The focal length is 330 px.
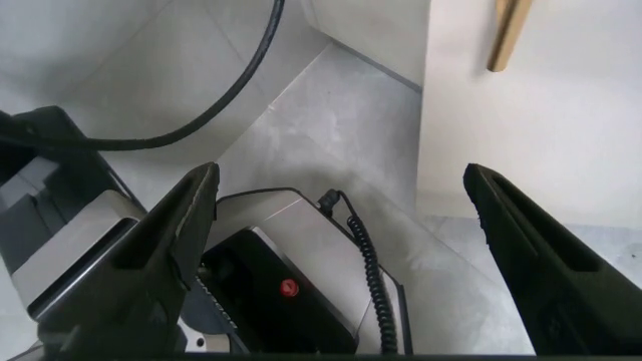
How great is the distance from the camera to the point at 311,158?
2.658 ft

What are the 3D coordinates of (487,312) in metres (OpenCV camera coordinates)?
(0.315, 0.251, 0.607)

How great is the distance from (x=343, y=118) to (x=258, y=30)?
285 millimetres

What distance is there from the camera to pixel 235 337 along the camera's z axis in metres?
0.541

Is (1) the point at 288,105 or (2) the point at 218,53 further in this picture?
(1) the point at 288,105

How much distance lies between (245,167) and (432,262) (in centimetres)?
50.4

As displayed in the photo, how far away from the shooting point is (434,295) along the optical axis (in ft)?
2.111

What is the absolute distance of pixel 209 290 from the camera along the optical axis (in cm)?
56.3

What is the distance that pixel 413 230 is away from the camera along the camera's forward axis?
2.269 feet

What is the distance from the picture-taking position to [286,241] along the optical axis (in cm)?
67.8

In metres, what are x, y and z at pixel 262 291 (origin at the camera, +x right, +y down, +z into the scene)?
(-0.107, 0.217, 0.628)

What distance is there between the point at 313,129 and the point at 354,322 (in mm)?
455

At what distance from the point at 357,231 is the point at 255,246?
212 millimetres

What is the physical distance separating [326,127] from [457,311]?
495mm

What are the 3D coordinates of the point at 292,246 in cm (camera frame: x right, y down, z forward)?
(-5.3, 14.0, 67.5)

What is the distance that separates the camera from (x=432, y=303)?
641mm

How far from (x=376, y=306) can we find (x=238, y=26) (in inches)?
23.46

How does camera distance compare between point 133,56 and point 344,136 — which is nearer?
point 133,56

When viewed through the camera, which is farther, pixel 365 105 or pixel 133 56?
pixel 365 105

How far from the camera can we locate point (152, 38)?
544 millimetres

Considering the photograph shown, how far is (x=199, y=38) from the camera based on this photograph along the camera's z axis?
1.937 feet
